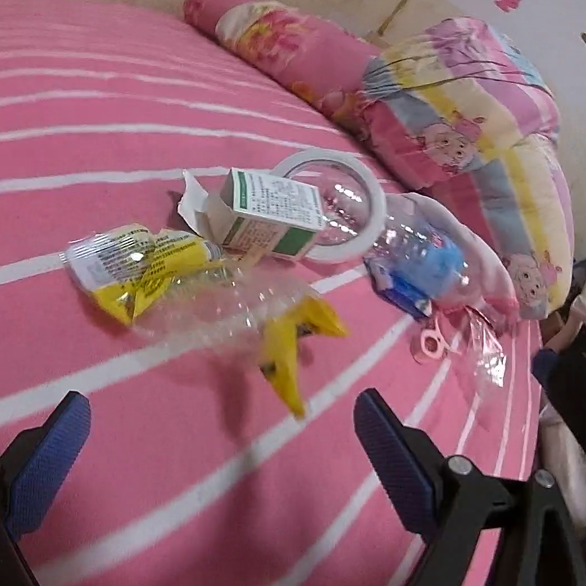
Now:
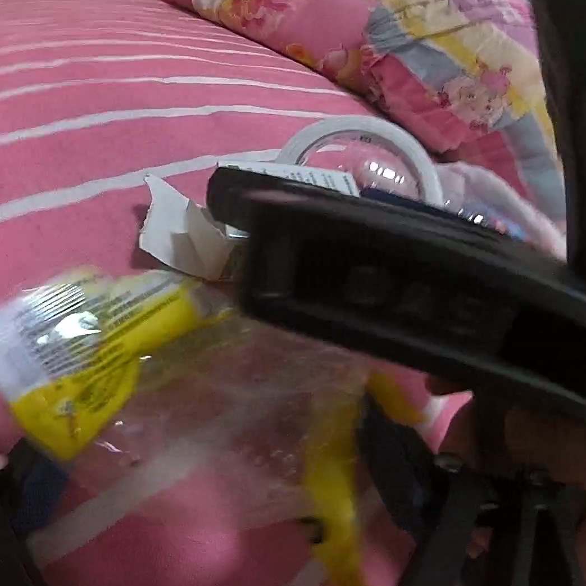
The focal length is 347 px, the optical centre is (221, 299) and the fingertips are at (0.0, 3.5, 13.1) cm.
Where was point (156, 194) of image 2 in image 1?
[191, 184]
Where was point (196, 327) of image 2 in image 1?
[207, 263]
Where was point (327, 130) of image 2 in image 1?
[308, 158]
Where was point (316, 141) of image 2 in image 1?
[299, 165]
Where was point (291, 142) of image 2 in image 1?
[280, 164]
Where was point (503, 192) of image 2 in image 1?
[446, 217]
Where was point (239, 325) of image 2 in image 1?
[235, 270]
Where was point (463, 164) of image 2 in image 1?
[417, 194]
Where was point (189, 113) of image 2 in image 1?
[209, 133]
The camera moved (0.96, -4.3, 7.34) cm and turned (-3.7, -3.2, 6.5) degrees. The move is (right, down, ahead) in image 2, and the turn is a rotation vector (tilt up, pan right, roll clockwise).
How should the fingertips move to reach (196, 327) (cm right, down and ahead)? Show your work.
Same point in image 1: (207, 263)
Lens distortion: small
Without the rotation = (207, 263) rotated by (3.7, 3.2, -6.5) degrees = (221, 241)
Disparity in y = 241 - 327 = -86 px
Pixels from centre = 241 - 299 = -58 px
Depth = (focal length * move down - pixels from centre * move ahead) / disparity = (347 * (-4.3) - (-58) * 7.34) / (-86) = (-1492.1 - (-425.72)) / (-86) = -1066.38 / (-86) = 12.4 cm
Right of the camera = (x - centre x) * depth / focal length = (196 - 221) * 12.4 / 347 = -0.9 cm
Down from the camera = (y - centre y) * depth / focal length = (327 - 299) * 12.4 / 347 = 1.0 cm
Offset = (right, down, depth) - fingertips = (-0.9, 1.0, 12.4) - (0.0, 3.5, 13.1) = (-0.9, -2.5, -0.7) cm
Between the fingers? no
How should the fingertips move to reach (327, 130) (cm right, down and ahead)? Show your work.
Same point in image 1: (308, 158)
Lens distortion: too large to triangulate
Depth by eye ~ 18.6 cm
Right of the camera ~ 6.5 cm
Down from the camera ~ -10.3 cm
Offset = (right, down, depth) - fingertips = (6.5, -10.3, 18.6) - (0.0, 3.5, 13.1) = (6.5, -13.8, 5.5) cm
Between the fingers? no
